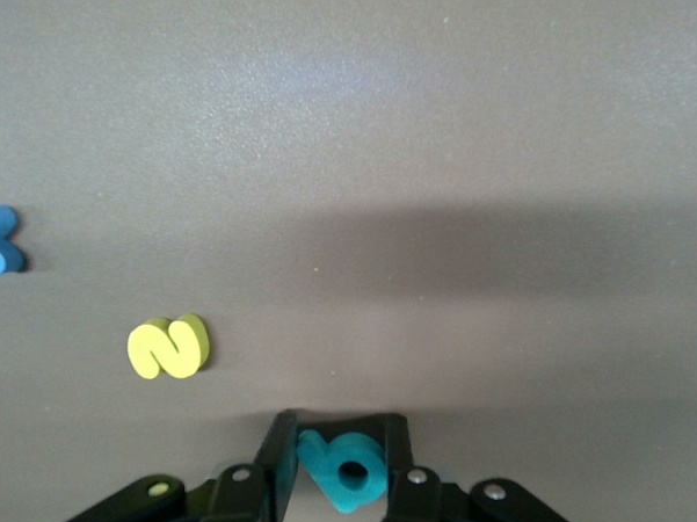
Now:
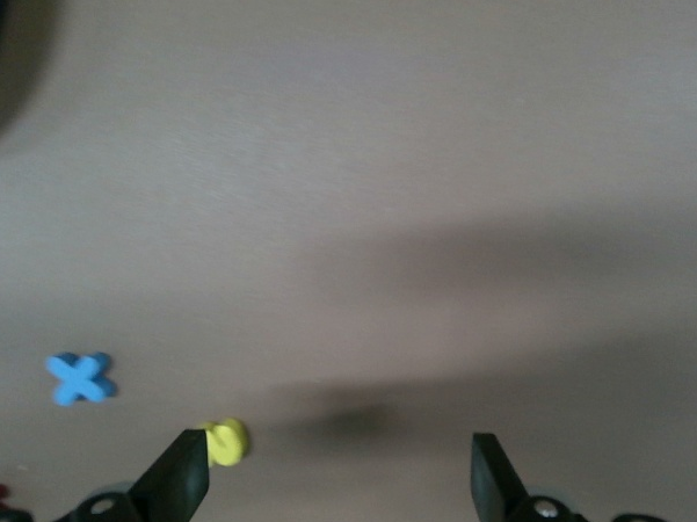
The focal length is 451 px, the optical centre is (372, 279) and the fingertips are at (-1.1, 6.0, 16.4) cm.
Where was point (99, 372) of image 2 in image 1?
[4, 234]
